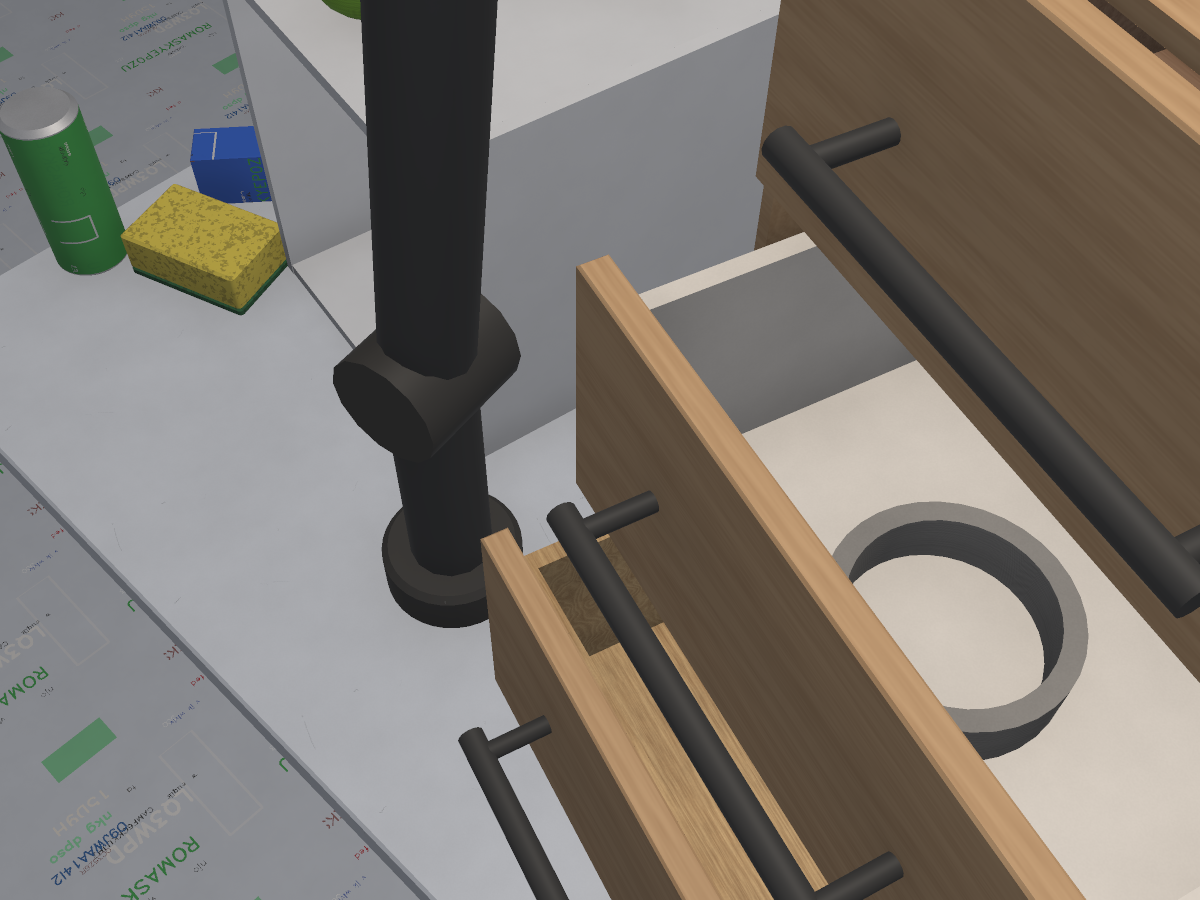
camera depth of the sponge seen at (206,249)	93 centimetres
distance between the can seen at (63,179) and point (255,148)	15 centimetres
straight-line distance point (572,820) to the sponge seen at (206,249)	54 centimetres
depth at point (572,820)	57 centimetres
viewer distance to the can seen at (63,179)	89 centimetres
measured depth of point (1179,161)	27 centimetres
